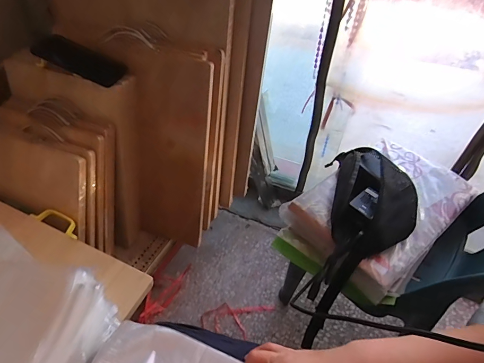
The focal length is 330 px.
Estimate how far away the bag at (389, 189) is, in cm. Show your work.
Endpoints: (369, 147), (369, 256)
Real size: about 21.6 cm
Size in the image = 256 - 147 = 109 px
Depth = focal length * real size / size in the image = 330 * 21.6 / 109 = 65.4 cm
